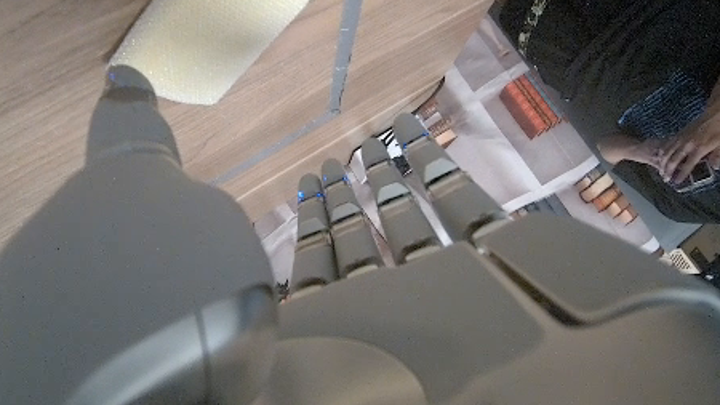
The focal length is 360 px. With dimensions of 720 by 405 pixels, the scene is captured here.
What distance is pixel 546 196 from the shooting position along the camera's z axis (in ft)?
2.288

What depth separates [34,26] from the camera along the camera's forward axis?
0.425 feet

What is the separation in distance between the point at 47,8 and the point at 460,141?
26.23 inches

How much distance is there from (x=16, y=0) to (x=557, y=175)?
29.53 inches

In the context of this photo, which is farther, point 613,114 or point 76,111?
point 613,114

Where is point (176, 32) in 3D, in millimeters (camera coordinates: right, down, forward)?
(-92, -78, 165)

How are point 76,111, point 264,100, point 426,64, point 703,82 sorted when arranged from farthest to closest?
1. point 703,82
2. point 426,64
3. point 264,100
4. point 76,111

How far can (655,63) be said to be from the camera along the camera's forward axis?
1100 millimetres

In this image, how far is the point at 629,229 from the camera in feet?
2.238

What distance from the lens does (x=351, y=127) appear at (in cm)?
51.0

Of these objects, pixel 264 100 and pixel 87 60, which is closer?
pixel 87 60

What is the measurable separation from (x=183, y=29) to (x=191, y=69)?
0.083 feet

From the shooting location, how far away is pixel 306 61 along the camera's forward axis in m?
0.285

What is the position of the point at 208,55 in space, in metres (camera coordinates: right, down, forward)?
(-0.085, -0.075, 0.185)

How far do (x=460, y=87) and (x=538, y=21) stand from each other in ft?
2.363

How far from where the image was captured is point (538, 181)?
27.45 inches

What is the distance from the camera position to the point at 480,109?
70.2 centimetres

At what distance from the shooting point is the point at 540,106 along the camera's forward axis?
27.14 inches

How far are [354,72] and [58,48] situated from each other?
0.259m

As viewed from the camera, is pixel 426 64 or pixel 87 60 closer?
pixel 87 60

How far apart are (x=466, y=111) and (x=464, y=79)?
55mm

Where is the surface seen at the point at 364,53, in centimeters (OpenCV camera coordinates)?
(0.2, -13.1, 33.6)

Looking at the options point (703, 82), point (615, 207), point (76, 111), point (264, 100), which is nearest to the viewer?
point (76, 111)
